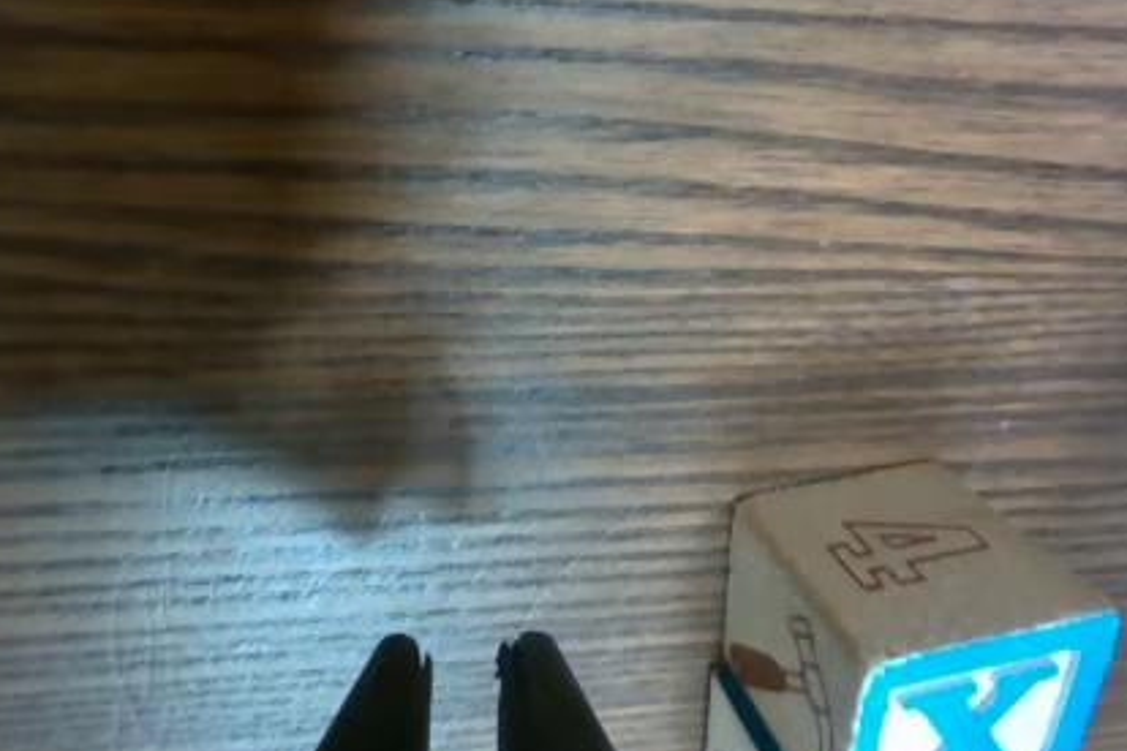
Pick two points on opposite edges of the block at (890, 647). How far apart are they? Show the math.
True size ≈ 4.3 cm
Opposite edges: (740, 680), (1107, 601)
Apparent size = √((1107 − 740)² + (680 − 601)²) = 375 px
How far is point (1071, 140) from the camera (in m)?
0.100
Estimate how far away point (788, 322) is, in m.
0.104
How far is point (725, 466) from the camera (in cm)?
11.2
